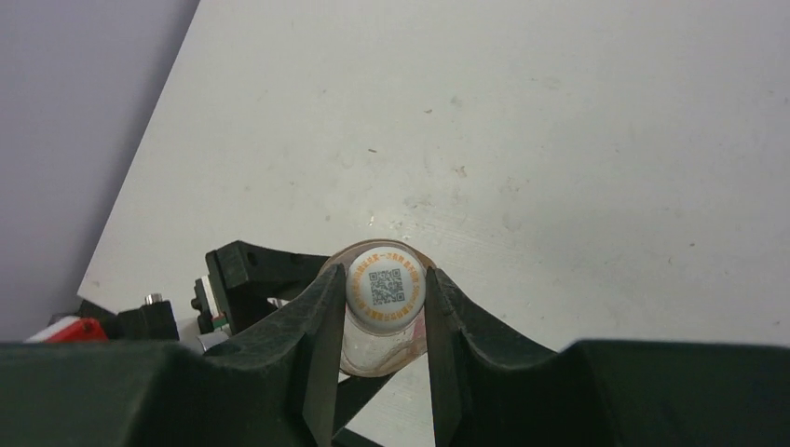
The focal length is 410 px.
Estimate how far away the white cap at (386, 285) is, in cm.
14.8
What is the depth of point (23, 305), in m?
0.58
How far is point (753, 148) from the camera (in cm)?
44.5
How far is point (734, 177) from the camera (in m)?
0.45
